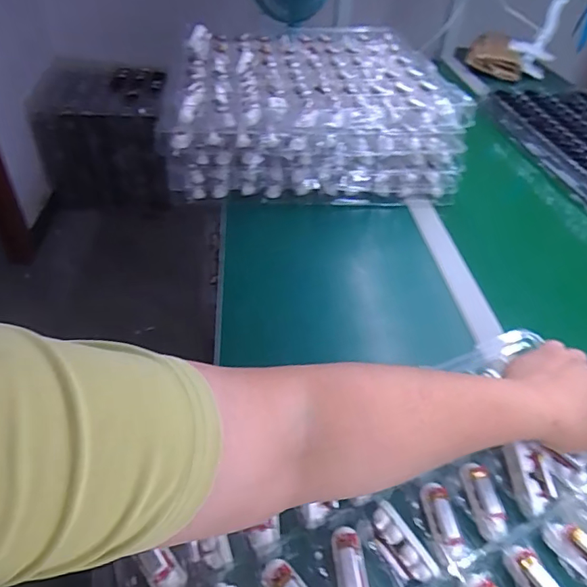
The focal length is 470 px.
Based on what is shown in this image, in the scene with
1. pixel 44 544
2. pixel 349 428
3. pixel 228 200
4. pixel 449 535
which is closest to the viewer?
pixel 44 544

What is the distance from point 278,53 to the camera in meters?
0.872

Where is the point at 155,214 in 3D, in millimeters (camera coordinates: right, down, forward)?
(-499, -291, 1737)

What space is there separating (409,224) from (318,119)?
22.5 cm

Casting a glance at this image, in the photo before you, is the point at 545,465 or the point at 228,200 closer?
the point at 545,465

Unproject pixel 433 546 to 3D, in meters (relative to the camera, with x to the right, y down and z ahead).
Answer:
(0.109, 0.194, 0.371)

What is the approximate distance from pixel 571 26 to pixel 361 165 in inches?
34.48

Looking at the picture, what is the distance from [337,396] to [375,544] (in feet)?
0.499

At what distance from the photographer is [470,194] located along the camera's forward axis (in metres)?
1.084

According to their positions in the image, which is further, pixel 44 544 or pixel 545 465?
pixel 545 465

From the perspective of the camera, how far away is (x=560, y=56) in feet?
3.801

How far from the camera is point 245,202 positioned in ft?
2.449

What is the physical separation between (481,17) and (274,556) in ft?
4.338

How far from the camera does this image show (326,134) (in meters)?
0.672

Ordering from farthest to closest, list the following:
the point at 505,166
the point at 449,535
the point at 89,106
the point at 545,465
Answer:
the point at 89,106 > the point at 505,166 > the point at 545,465 > the point at 449,535

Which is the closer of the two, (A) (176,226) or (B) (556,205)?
(B) (556,205)

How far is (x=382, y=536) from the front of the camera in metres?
0.379

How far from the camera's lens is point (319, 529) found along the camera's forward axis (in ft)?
1.266

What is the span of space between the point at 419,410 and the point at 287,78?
0.648 metres

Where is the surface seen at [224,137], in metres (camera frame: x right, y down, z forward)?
(-0.097, -0.224, 0.666)

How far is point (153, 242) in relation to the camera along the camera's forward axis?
167.7 cm

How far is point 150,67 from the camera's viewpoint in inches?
65.55

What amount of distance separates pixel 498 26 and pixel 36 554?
4.855 ft
